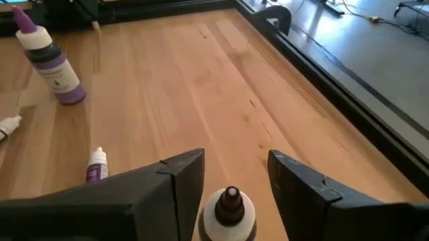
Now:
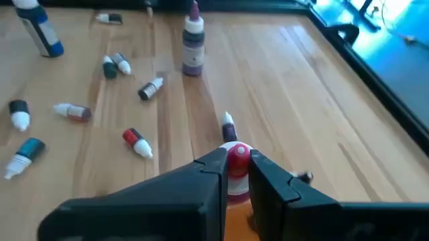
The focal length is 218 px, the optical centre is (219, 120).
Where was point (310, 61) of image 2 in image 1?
[234, 58]
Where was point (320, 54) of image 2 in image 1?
[247, 48]
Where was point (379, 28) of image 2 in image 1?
[343, 13]
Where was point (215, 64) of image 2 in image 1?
[107, 83]
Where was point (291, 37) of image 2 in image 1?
[213, 33]
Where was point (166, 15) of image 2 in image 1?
[59, 34]
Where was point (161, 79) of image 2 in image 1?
[18, 118]
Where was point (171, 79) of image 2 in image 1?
[39, 115]
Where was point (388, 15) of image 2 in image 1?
[349, 0]
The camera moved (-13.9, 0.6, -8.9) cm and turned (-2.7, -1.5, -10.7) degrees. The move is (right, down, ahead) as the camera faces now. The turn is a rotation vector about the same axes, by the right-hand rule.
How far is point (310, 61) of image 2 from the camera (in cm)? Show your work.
Match in image 1: (234, 58)
Lens distortion: small
Corrected for the turn = (234, 58) rotated by (2.7, 1.5, 10.7) degrees = (252, 51)
Parallax in x = 252 - 310 = -58 px
Pixels from centre = 252 - 219 = 33 px
Depth = (focal length * move right - pixels from centre * move ahead) / parallax = (218 * (-13.9) - 33 * (-8.9)) / (-58) = (-3030.2 - (-293.7)) / (-58) = -2736.5 / (-58) = 47.2 cm
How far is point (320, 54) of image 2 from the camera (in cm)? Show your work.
Match in image 1: (247, 48)
Lens distortion: small
Corrected for the turn = (247, 48) rotated by (2.7, 1.5, 10.7) degrees = (267, 43)
Parallax in x = 267 - 320 = -53 px
Pixels from centre = 267 - 219 = 48 px
Depth = (focal length * move right - pixels from centre * move ahead) / parallax = (218 * (-13.9) - 48 * (-8.9)) / (-53) = (-3030.2 - (-427.2)) / (-53) = -2603 / (-53) = 49.1 cm
